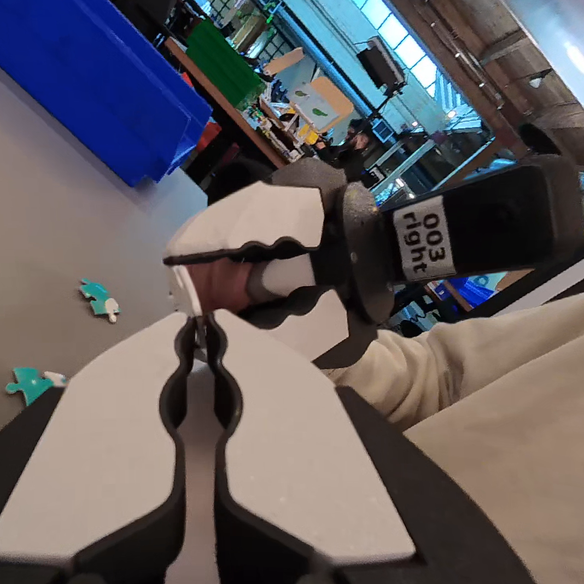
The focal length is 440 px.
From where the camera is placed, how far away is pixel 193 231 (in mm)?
152

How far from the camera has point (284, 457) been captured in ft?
0.249

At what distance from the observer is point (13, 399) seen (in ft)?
0.613

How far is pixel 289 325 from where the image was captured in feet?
0.578

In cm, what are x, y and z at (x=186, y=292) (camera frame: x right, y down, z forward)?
(-3.4, 0.1, 13.4)

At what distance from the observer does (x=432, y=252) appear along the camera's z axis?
24.6 cm

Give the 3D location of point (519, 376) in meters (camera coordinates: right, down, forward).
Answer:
(0.173, 0.072, 0.384)

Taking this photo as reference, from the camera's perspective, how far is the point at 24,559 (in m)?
0.052

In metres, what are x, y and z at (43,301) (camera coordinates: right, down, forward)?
(-0.156, 0.006, 0.251)

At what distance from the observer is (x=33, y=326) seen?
0.230m

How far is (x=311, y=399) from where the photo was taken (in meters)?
0.092

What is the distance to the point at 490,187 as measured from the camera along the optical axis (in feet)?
0.719
